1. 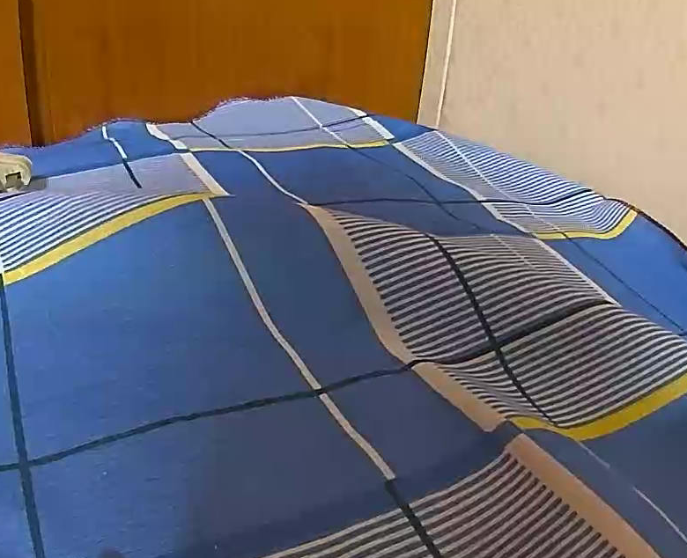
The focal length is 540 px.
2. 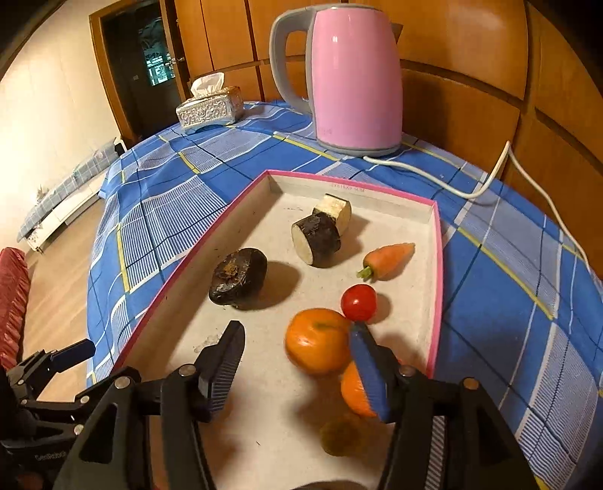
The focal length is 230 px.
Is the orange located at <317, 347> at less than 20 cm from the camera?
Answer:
yep
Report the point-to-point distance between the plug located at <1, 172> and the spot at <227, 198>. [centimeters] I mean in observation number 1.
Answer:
15.9 cm
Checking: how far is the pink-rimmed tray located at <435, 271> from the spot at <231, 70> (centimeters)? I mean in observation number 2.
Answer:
98.6 cm
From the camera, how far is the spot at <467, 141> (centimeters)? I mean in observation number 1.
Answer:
45.7 cm
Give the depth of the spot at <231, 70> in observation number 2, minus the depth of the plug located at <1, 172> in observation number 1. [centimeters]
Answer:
37.9 cm
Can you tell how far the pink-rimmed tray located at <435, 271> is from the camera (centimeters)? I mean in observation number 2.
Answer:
14.7 cm
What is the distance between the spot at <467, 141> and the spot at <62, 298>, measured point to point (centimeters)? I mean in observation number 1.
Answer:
36.4 cm
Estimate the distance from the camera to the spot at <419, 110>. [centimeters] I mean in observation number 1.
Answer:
60.7 cm
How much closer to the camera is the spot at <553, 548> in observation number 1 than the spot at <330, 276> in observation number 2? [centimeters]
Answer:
6.4 cm
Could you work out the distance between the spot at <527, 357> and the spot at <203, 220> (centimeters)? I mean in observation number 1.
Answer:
14.0 cm
